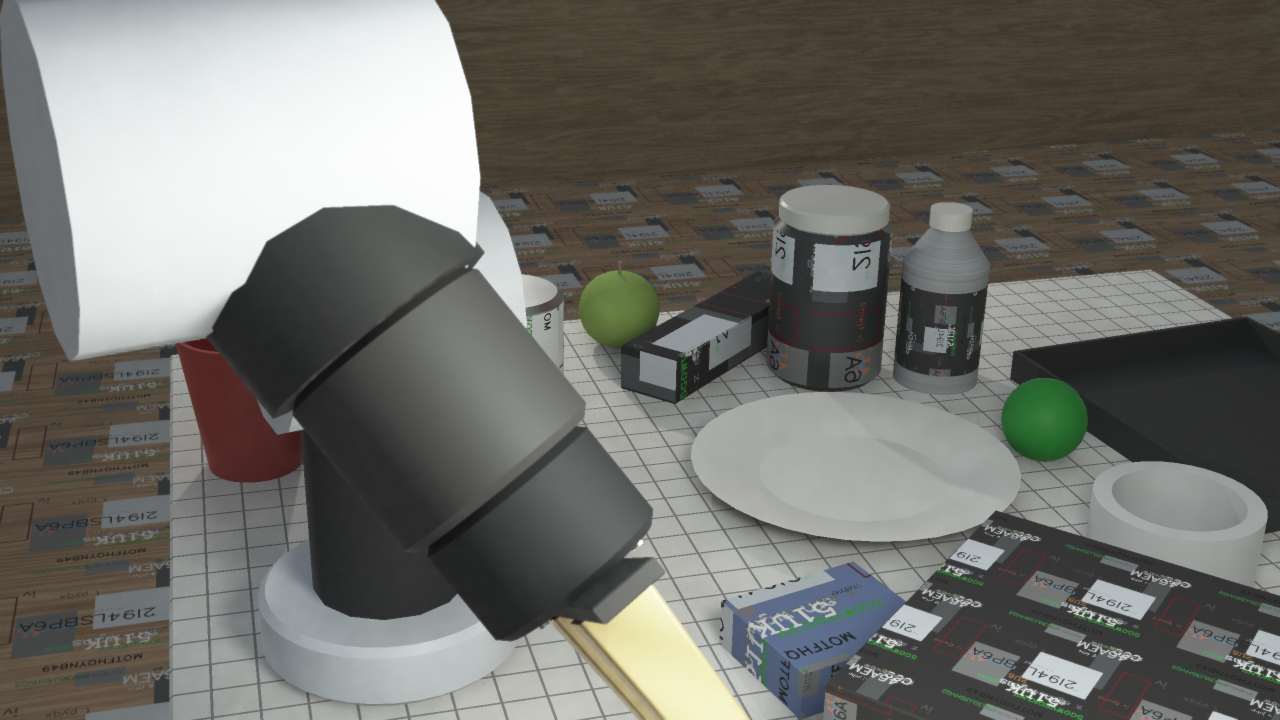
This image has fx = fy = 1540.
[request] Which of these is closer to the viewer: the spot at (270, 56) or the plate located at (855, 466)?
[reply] The spot at (270, 56).
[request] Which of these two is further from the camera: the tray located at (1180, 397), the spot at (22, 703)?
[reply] The spot at (22, 703).
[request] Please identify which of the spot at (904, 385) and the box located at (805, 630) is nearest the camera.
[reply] The box located at (805, 630).
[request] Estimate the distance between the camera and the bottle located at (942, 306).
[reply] 111.9 centimeters.
